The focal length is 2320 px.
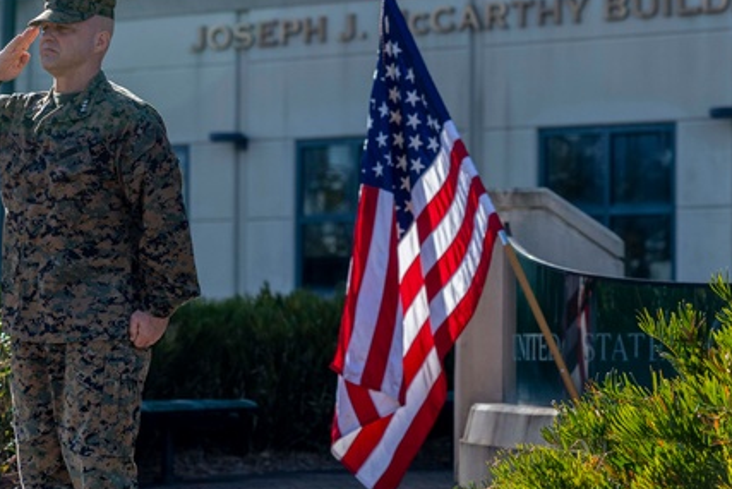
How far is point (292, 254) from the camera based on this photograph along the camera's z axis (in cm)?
2478

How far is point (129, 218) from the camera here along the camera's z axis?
274 inches

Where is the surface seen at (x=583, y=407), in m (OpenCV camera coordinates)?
(0.69, 0.52, 7.39)

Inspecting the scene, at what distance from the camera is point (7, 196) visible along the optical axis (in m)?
7.01

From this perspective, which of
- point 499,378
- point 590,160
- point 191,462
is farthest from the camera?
point 590,160

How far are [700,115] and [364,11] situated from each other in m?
3.92

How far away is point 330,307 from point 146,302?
1076cm

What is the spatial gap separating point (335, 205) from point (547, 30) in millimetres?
3103

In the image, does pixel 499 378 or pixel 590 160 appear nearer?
pixel 499 378

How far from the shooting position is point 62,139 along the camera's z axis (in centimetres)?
689

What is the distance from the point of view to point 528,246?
1331 centimetres

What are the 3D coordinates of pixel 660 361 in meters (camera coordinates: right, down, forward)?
(1.41, 0.56, 11.18)

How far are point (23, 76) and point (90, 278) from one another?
19609 mm

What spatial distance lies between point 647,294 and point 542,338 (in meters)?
0.71

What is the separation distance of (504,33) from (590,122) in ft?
4.33

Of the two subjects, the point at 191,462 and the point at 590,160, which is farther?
the point at 590,160

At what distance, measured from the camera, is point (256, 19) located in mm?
24868

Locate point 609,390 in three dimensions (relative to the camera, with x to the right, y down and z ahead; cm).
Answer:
(78, 47, 744)

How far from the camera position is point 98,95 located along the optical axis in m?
6.95

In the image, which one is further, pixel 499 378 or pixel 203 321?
pixel 203 321

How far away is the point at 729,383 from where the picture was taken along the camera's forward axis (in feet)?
23.1

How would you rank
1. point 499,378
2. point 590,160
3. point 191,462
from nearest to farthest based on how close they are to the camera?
1. point 499,378
2. point 191,462
3. point 590,160

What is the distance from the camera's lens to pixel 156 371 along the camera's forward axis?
634 inches
